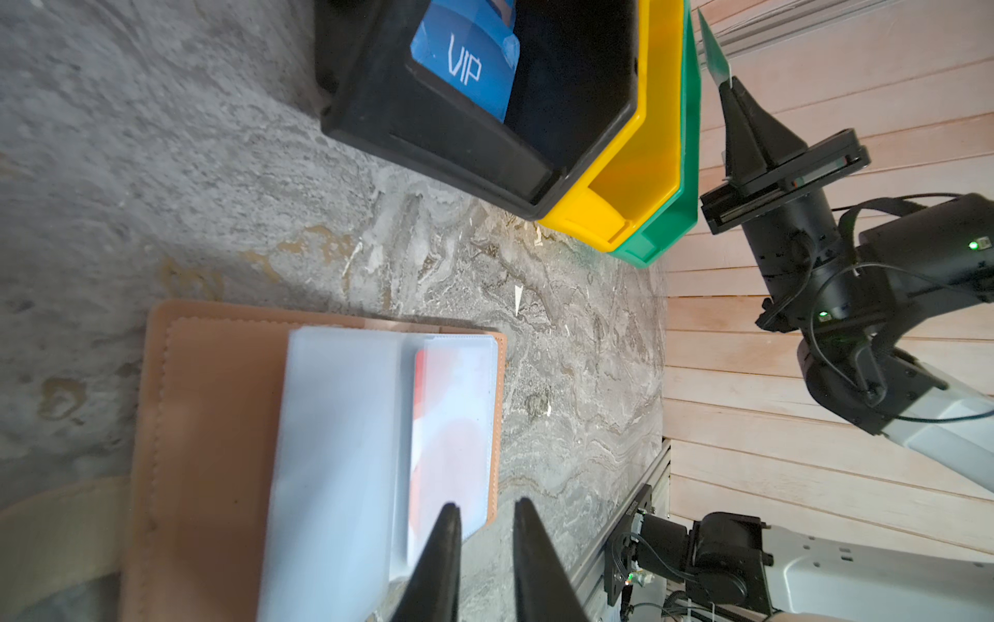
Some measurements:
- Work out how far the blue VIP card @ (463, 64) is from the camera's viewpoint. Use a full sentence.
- From the viewpoint of this photo, the blue VIP card @ (463, 64) is 15.1 cm away.
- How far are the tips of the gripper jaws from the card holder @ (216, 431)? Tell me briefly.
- Distance from the fingertips to the card holder @ (216, 431): 7.8 cm.
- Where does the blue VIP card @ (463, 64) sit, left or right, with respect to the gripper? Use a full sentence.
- To center on the blue VIP card @ (463, 64), the arm must translate left.
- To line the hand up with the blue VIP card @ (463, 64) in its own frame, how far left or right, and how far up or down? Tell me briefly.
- Move 1.1 cm to the left and 11.2 cm up.
